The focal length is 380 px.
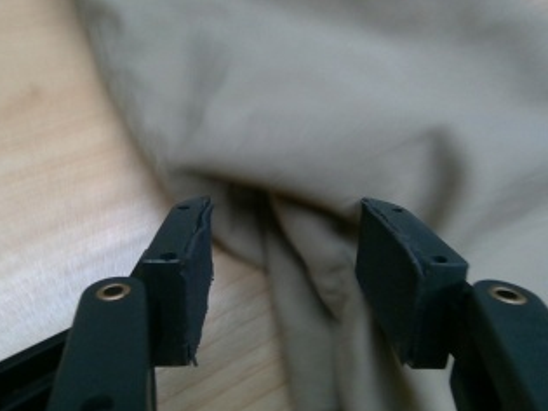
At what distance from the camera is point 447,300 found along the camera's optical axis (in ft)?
0.245

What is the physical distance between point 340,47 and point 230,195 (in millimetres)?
110

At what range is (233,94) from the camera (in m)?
0.164

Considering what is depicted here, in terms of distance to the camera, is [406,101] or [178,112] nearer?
[178,112]

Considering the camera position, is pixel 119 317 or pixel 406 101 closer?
pixel 119 317

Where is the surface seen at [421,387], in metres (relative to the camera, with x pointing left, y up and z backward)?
(-0.038, -0.047, -0.099)

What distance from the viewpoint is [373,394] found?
0.097 m

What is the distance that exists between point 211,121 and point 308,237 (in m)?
0.061

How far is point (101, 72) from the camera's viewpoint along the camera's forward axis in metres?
0.169

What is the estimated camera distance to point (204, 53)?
6.87 inches

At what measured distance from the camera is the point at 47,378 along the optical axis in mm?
61

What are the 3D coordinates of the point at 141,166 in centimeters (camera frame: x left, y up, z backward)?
(5.3, 1.6, -14.8)

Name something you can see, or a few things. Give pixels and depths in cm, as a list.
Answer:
- shorts [402,103]: 18.3 cm

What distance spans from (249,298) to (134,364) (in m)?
0.082

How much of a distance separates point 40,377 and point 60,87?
13.9cm

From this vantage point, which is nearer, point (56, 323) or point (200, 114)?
point (56, 323)

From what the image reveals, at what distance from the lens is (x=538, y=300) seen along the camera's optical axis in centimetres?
6.9

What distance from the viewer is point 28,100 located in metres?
0.153
